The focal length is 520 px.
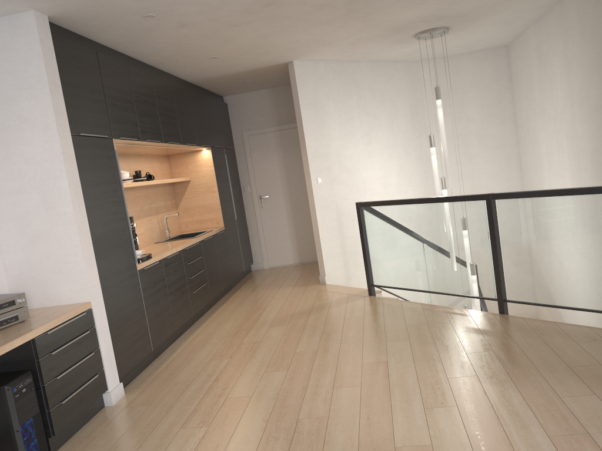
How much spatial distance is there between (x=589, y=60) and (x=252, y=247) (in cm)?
511

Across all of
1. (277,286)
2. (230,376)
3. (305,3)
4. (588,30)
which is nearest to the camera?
(230,376)

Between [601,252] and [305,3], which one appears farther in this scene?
[305,3]

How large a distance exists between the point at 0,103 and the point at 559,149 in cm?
543

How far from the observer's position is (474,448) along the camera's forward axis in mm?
2456

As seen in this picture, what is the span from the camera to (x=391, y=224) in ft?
16.8

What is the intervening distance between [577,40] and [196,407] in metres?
4.71

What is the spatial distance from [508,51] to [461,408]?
5.93 metres

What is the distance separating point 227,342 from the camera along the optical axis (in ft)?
15.3

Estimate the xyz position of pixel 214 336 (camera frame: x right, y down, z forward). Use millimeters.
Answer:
(-817, 1049, 4909)

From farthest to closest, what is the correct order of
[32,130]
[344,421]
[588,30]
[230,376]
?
[588,30]
[230,376]
[32,130]
[344,421]

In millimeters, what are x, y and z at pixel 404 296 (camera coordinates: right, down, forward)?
(1162, 800, 5836)

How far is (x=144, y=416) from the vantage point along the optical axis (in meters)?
3.37

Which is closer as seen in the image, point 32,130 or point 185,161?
point 32,130

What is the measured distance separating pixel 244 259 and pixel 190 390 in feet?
13.2

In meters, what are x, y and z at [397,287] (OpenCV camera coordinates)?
(0.96, 0.62, 5.22)

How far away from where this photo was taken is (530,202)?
394cm

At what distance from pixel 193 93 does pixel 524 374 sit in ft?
16.0

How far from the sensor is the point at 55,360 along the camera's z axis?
123 inches

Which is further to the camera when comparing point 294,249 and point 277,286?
point 294,249

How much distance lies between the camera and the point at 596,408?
2639mm

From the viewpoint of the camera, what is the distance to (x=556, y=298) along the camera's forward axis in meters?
3.92

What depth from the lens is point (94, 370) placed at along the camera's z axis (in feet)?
11.5
